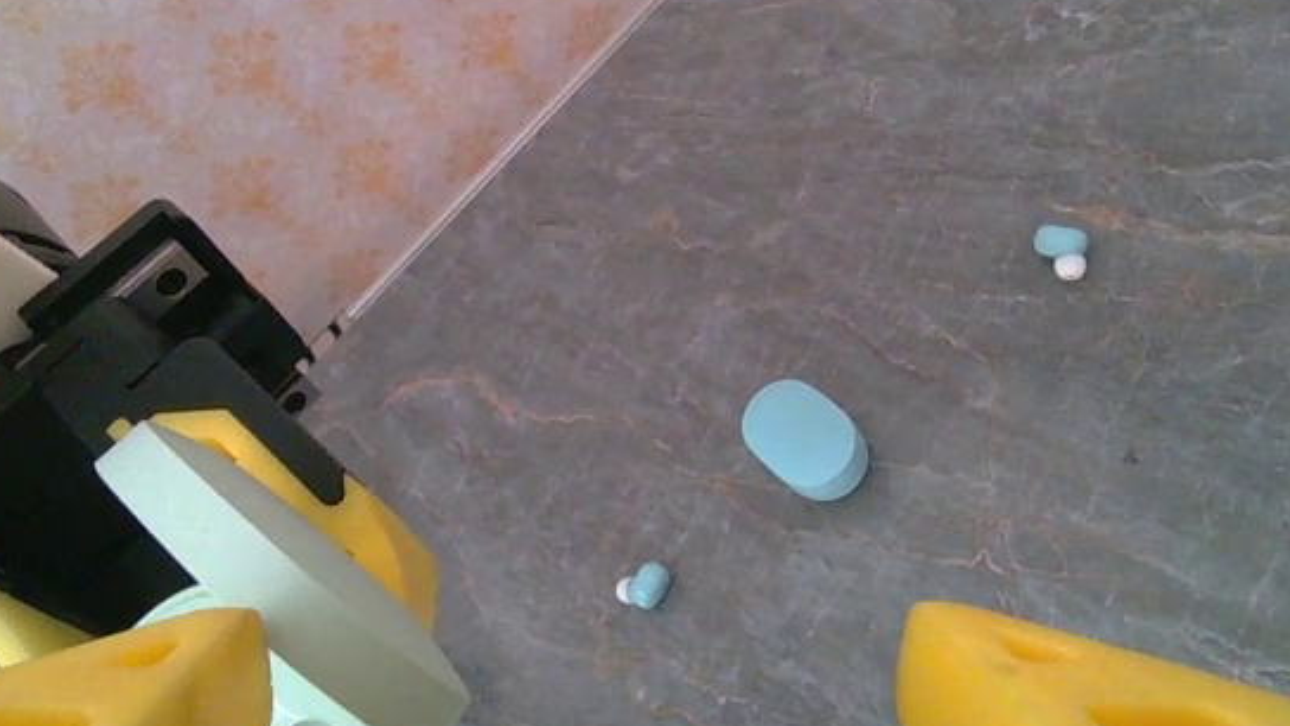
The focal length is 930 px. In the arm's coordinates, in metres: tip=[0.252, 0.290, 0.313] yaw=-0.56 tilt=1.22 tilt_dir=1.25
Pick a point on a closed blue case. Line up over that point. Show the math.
Closed blue case: pixel (805, 440)
Where the gripper would land: below the image
Gap right in the image ≈ -0.056 m
Gap up in the image ≈ 0.177 m
Image right, in the arm's axes = (cos(yaw), sin(yaw)) = (cos(-0.56), sin(-0.56)) = (0.847, -0.531)
Image up, in the arm's axes = (-sin(yaw), cos(yaw)) = (0.531, 0.847)
Move = gap right × image right + gap up × image up = -0.056 × (0.847, -0.531) + 0.177 × (0.531, 0.847) = (0.047, 0.180) m
New position = tip + move = (0.252, 0.290) + (0.047, 0.180) = (0.299, 0.470) m
Length of the move = √(0.047² + 0.180²) = 0.186 m
Lined up already (within 0.02 m)? 0.186 ≥ 0.02, so no
